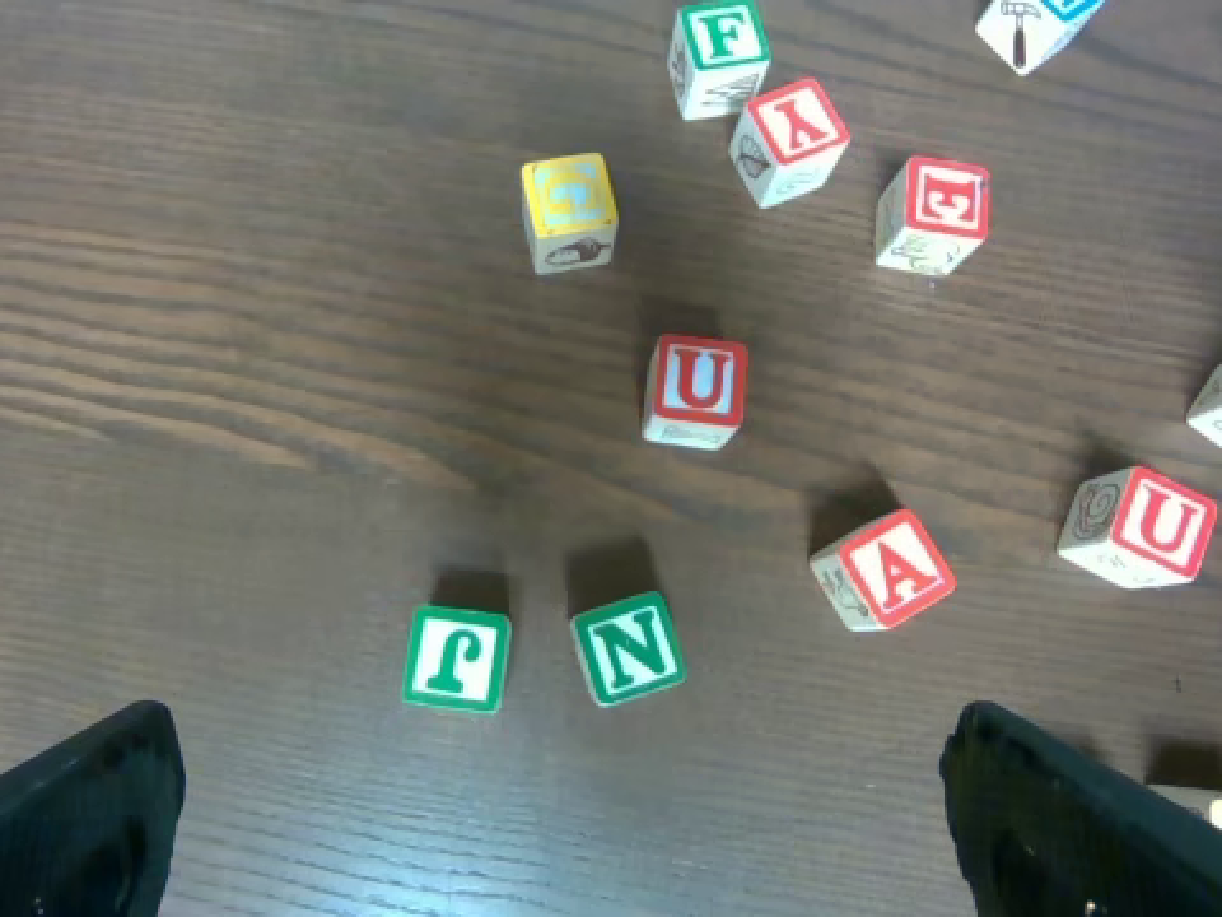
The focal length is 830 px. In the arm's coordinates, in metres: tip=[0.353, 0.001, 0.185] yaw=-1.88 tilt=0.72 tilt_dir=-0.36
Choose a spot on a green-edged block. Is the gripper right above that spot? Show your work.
Green-edged block: at (627, 640)
Going straight down, the gripper lands at: (527, 707)
Error right in the image ≈ 0.030 m
Error up in the image ≈ 0.021 m
Image right, in the arm's axes = (cos(yaw), sin(yaw)) = (cos(-1.88), sin(-1.88)) = (-0.304, -0.953)
Image up, in the arm's axes = (-sin(yaw), cos(yaw)) = (0.953, -0.304)
Move = error right × image right + error up × image up = 0.030 × (-0.304, -0.953) + 0.021 × (0.953, -0.304) = (0.011, -0.035) m
Goal = tip + move = (0.353, 0.001) + (0.011, -0.035) = (0.364, -0.034) m
Length of the move = √(0.011² + (-0.035)²) = 0.037 m
Lined up (within 0.02 m)? 0.037 ≥ 0.02, so no
